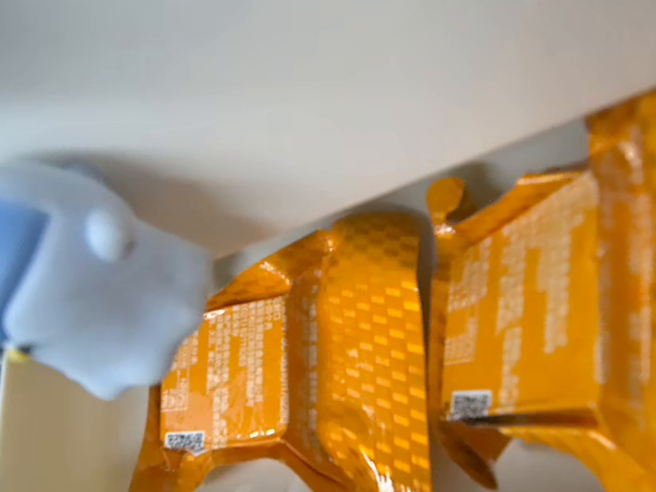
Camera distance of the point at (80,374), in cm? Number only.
7.1

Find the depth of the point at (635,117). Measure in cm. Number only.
6.8

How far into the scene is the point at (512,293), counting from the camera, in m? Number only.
0.084

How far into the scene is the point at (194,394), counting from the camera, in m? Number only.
0.121

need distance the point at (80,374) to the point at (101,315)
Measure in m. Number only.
0.010

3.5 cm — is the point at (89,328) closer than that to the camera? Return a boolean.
false

